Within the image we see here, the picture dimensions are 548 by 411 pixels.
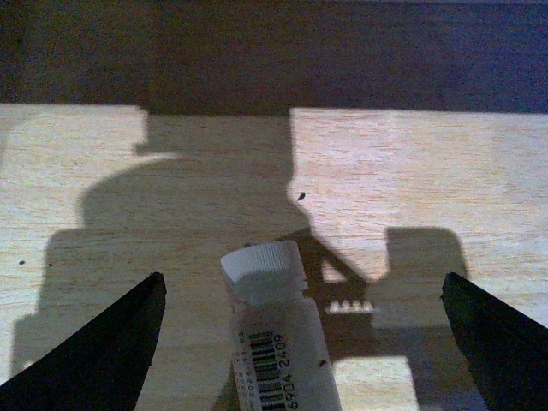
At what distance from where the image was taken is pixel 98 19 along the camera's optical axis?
15.6 centimetres

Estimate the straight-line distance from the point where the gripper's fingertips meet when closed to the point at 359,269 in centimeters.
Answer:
3.5

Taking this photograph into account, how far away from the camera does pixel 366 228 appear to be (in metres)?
0.13

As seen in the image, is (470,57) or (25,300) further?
(470,57)

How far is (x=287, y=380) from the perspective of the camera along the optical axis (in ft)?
0.30

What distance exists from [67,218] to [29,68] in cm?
7.4

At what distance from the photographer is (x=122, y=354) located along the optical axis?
0.251ft

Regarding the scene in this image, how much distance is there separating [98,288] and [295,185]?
3.28 inches

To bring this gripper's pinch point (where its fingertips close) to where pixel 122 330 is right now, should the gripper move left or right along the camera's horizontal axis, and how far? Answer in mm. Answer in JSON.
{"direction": "left", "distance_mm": 42}

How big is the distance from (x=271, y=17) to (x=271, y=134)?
60 millimetres

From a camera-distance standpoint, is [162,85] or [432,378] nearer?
[432,378]

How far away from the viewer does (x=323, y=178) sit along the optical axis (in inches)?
5.37

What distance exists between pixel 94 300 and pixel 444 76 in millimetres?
170

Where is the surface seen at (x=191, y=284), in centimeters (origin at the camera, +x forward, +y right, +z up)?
(12.5, -3.0, -2.8)

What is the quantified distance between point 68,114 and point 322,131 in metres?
0.11

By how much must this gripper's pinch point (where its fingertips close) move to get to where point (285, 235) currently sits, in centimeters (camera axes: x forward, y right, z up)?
(3.0, -0.3, 1.3)

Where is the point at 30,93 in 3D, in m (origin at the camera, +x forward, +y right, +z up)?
(0.146, -0.105, 0.050)

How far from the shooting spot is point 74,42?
153 mm

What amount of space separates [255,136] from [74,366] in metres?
0.10

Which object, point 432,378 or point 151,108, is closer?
point 432,378

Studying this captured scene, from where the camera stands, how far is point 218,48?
0.15 meters

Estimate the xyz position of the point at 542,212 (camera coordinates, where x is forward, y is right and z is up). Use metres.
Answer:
(0.133, 0.105, -0.001)

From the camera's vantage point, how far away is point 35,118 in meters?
0.14

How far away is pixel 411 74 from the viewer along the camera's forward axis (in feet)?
0.49

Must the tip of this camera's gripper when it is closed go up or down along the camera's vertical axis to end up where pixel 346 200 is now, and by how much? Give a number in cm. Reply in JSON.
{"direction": "up", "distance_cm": 2.6}
